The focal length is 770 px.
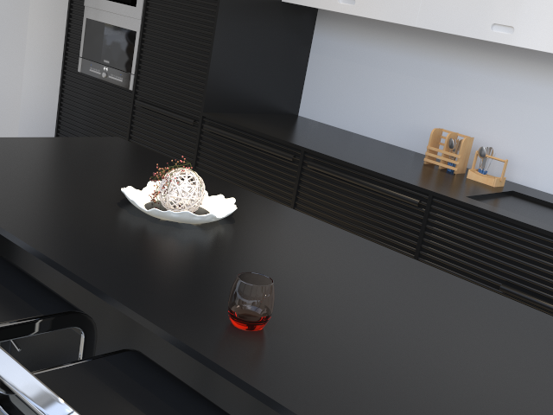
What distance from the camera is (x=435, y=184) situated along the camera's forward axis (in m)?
3.48

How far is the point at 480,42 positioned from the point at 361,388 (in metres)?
2.98

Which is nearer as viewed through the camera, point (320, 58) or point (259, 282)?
point (259, 282)

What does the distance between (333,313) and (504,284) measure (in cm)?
160

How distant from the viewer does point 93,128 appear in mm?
4993

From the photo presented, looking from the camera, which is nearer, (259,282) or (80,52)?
(259,282)

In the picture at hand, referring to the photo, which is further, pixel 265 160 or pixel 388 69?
pixel 388 69

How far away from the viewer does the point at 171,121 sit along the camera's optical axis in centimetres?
447

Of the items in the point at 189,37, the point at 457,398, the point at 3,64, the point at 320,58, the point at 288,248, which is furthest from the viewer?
the point at 3,64

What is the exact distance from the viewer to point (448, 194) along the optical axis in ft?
10.9

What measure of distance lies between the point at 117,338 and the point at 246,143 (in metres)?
2.01

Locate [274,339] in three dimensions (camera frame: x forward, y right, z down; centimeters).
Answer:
(157, 0, 27)

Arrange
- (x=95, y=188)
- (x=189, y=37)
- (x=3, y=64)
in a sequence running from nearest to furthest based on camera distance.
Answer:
(x=95, y=188), (x=189, y=37), (x=3, y=64)

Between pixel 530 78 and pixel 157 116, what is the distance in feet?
6.92

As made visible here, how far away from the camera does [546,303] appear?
301 centimetres

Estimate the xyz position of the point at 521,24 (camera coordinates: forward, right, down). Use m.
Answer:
(3.49, 1.12, -0.84)

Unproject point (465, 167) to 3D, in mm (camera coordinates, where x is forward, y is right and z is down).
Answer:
(3900, 965, -205)

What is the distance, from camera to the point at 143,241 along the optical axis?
2013mm

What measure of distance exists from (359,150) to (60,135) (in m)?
2.28

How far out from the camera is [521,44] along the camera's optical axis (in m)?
3.50

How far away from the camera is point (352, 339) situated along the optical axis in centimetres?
164

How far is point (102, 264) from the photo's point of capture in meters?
1.80

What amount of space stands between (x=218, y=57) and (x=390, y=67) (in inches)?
38.9
